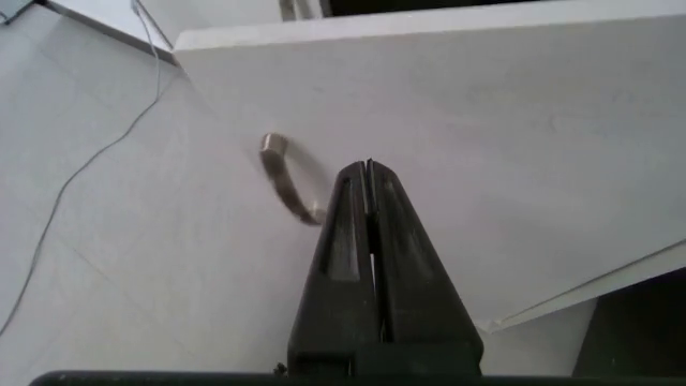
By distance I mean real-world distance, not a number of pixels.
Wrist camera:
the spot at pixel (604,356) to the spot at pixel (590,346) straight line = 5.4 centimeters.
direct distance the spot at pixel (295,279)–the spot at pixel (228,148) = 46.1 centimeters.
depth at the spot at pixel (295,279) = 86.8 centimeters.
